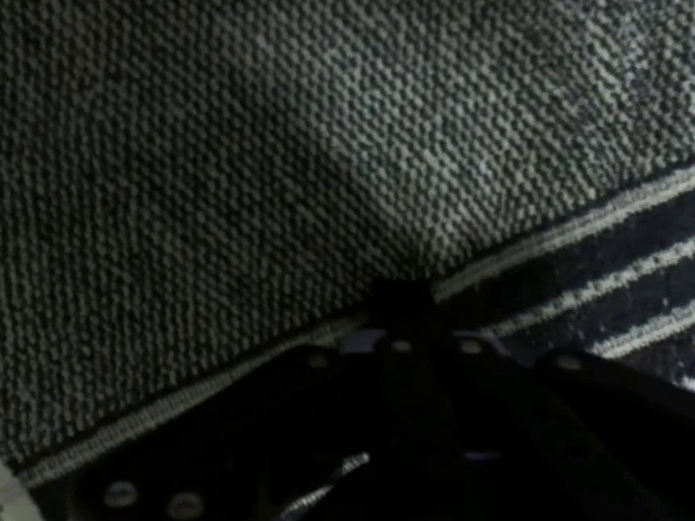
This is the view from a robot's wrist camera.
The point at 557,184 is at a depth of 15.6 cm.
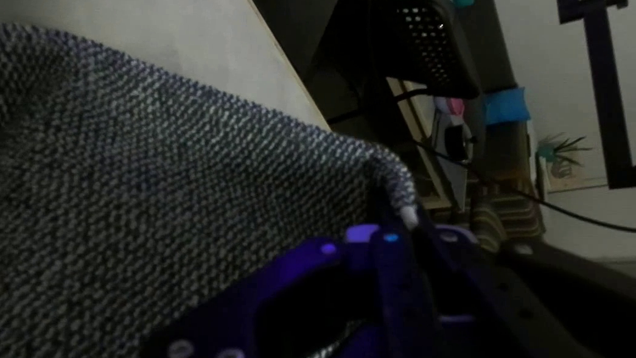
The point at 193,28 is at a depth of 30.1 cm.
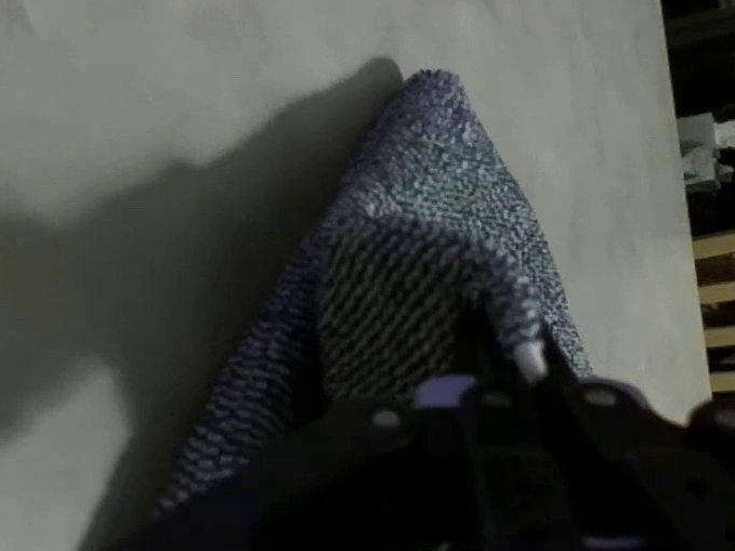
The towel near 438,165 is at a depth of 23.9 cm.
